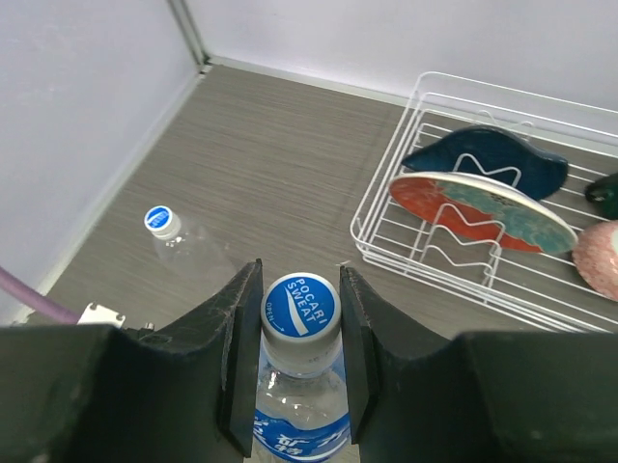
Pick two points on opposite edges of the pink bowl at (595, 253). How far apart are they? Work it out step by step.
Actual size ≈ 8.5 cm
Opposite edges: (595, 225), (595, 288)
Apparent size = 288 - 225 = 63 px
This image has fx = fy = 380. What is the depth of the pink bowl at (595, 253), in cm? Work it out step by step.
Depth = focal length * actual size / apparent size = 380 * 8.5 / 63 = 51.3 cm
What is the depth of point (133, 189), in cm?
67.8
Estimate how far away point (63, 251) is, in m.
0.641
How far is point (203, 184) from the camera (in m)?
0.664
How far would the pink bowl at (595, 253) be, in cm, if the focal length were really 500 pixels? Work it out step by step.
Depth = focal length * actual size / apparent size = 500 * 8.5 / 63 = 67.5 cm
